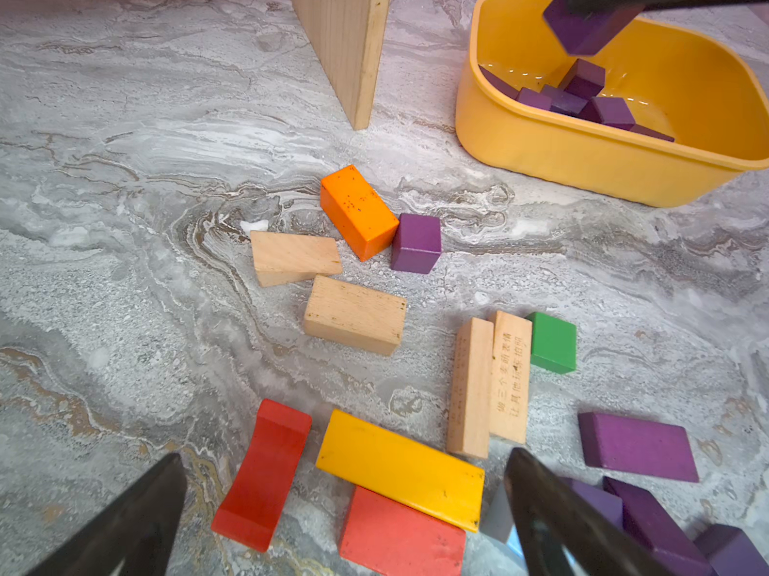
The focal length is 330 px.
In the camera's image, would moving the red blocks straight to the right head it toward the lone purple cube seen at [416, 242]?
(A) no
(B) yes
(B)
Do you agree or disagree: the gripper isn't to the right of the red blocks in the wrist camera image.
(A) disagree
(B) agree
(A)
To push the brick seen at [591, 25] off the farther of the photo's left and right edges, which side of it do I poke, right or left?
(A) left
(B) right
(B)
